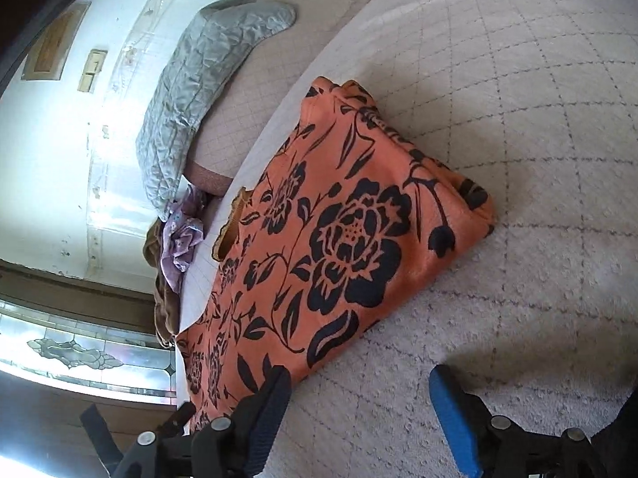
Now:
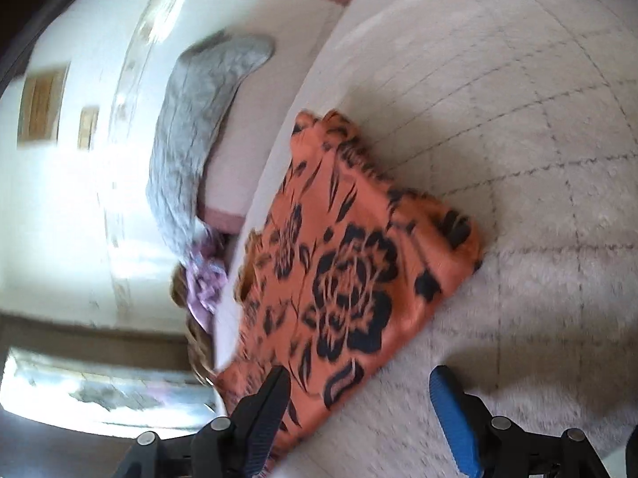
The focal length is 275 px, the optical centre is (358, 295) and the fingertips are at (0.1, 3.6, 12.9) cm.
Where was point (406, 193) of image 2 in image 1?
[427, 157]
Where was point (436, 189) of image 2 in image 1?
[451, 163]
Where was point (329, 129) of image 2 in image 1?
[347, 96]
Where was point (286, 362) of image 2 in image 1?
[268, 314]
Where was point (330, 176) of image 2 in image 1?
[344, 136]
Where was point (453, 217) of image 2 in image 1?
[470, 185]
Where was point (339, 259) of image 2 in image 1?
[345, 212]
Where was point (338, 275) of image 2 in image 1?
[342, 227]
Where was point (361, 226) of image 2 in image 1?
[375, 182]
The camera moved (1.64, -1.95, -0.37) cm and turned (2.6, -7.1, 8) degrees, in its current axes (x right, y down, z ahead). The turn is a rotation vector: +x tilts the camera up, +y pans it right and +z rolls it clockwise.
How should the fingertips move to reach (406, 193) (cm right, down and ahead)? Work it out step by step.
In image 1: (427, 157)
Lens distortion: large, but it mostly cancels out here
With the camera's turn undone = (427, 157) rotated by (-2.6, 7.1, -8) degrees = (443, 157)
Shift in x = 443 - 406 = 37 px
Pixels from centre = 443 - 358 = 85 px
Depth = (focal length * move right - pixels from centre * move ahead) / shift = (275 * 1.64 - 85 * (-0.37)) / 37 = (451 - (-31.45)) / 37 = 482.45 / 37 = 13.0 cm
Right of the camera: about 2.4 cm
Down from the camera: about -5.1 cm
From the fingertips = (right, down, depth) - fingertips = (2.4, -5.1, 13.0) - (0.1, 3.6, 12.9) = (2.3, -8.7, 0.1) cm
If I closed now, would that point be between the fingertips? no
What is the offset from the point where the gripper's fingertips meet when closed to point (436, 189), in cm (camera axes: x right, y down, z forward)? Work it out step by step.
In image 1: (451, 163)
Lens distortion: too large to triangulate
Depth by eye: about 13.7 cm
Right of the camera: about 4.2 cm
Down from the camera: about -5.7 cm
From the fingertips = (right, down, depth) - fingertips = (4.2, -5.7, 13.7) - (0.1, 3.6, 12.9) = (4.1, -9.3, 0.8) cm
If I closed now, would that point be between the fingertips? no
